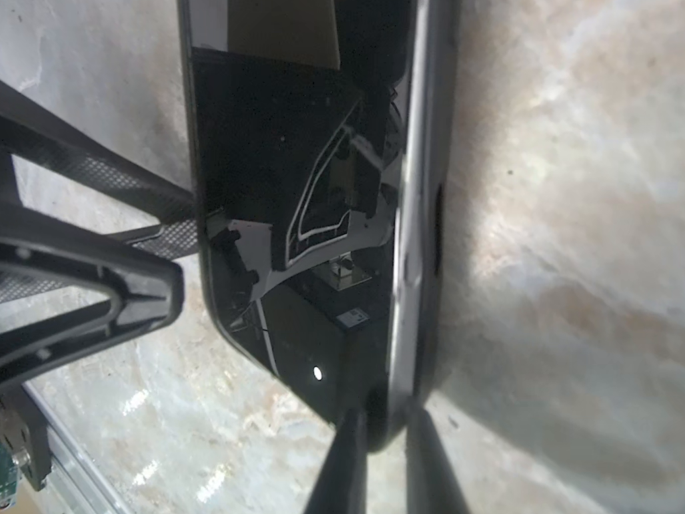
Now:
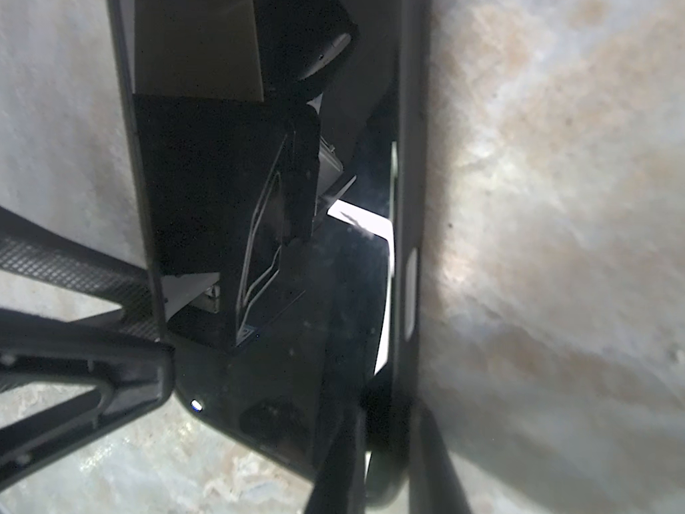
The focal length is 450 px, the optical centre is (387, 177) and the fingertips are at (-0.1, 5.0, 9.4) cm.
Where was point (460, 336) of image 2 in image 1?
[511, 287]
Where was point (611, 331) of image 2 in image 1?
[678, 291]
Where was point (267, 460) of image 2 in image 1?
[301, 402]
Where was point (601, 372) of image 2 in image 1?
[663, 333]
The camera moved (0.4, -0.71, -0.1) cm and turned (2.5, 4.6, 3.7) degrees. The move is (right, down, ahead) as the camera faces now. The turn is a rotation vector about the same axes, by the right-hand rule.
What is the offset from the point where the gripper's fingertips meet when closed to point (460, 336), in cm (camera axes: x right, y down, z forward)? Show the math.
Match in image 1: (511, 287)
Lens distortion: small
Without the rotation = (511, 287) rotated by (-2.5, -4.6, -3.7) degrees = (481, 299)
Parallax in y = 299 - 336 = -37 px
Pixels from centre = 299 - 177 = 122 px
Depth = (focal length * move down - pixels from centre * move ahead) / parallax = (450 * (-0.71) - 122 * (-0.1)) / (-37) = (-319.5 - (-12.2)) / (-37) = -307.3 / (-37) = 8.3 cm
Right of the camera = (x - centre x) * depth / focal length = (460 - 387) * 8.3 / 450 = 1.3 cm
Down from the camera = (y - centre y) * depth / focal length = (336 - 177) * 8.3 / 450 = 2.9 cm
Offset = (right, down, depth) - fingertips = (1.3, 2.9, 8.3) - (-0.1, 5.0, 9.4) = (1.4, -2.1, -1.1) cm
Between the fingers? no
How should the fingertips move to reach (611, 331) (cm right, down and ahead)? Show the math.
Match in image 1: (678, 291)
Lens distortion: small
Without the rotation = (678, 291) rotated by (-2.5, -4.6, -3.7) degrees = (639, 289)
Parallax in y = 289 - 331 = -42 px
Pixels from centre = 289 - 177 = 112 px
Depth = (focal length * move down - pixels from centre * move ahead) / parallax = (450 * (-0.71) - 112 * (-0.1)) / (-42) = (-319.5 - (-11.2)) / (-42) = -308.3 / (-42) = 7.3 cm
Right of the camera = (x - centre x) * depth / focal length = (611 - 387) * 7.3 / 450 = 3.6 cm
Down from the camera = (y - centre y) * depth / focal length = (331 - 177) * 7.3 / 450 = 2.5 cm
Offset = (right, down, depth) - fingertips = (3.6, 2.5, 7.3) - (-0.1, 5.0, 9.4) = (3.7, -2.5, -2.1) cm
Between the fingers? no
